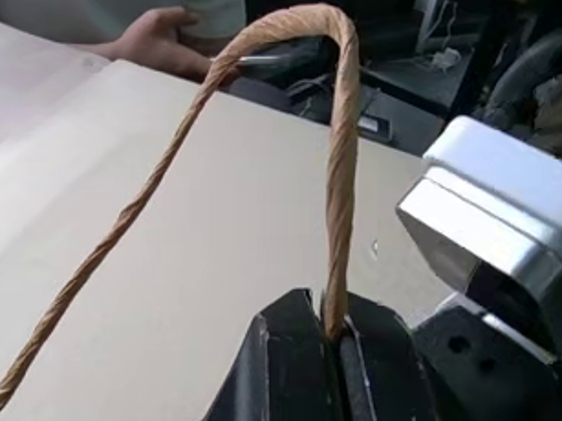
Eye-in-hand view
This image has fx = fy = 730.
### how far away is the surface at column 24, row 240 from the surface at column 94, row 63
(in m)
roughly 0.27 meters

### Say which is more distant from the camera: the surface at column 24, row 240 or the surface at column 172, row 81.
the surface at column 172, row 81

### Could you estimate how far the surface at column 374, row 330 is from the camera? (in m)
roughly 0.08 meters

